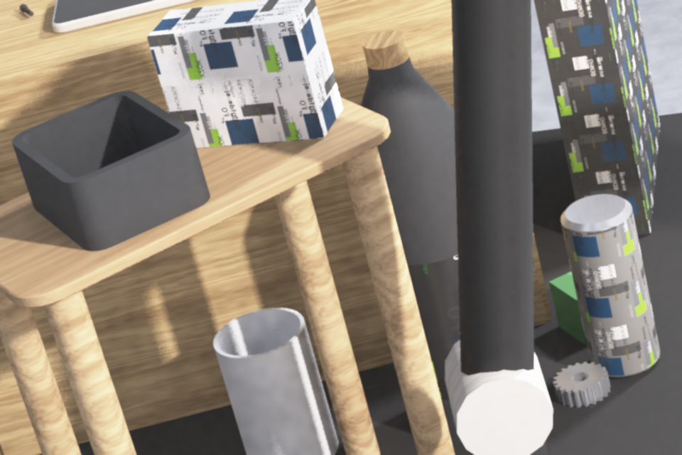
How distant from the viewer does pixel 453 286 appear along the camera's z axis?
5.007 ft

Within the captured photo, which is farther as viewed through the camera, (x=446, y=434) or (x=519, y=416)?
(x=446, y=434)

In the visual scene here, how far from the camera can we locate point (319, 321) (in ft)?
5.048

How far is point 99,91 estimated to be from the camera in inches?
62.70

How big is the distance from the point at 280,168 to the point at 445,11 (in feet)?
0.961

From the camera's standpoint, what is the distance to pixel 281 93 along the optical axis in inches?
53.98

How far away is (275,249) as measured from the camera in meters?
1.663

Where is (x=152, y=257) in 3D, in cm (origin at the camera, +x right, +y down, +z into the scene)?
(-14.6, 2.3, 165.5)

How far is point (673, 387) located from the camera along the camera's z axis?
1588 millimetres

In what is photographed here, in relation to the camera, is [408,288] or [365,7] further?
[365,7]

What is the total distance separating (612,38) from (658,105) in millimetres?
1881

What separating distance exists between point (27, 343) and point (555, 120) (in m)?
2.293

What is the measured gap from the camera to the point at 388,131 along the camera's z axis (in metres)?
1.378

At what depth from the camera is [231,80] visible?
4.519 feet

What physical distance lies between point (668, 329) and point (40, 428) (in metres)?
0.510

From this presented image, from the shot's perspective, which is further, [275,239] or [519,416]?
[275,239]

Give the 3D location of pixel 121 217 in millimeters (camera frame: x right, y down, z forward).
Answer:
(-134, -6, 1307)
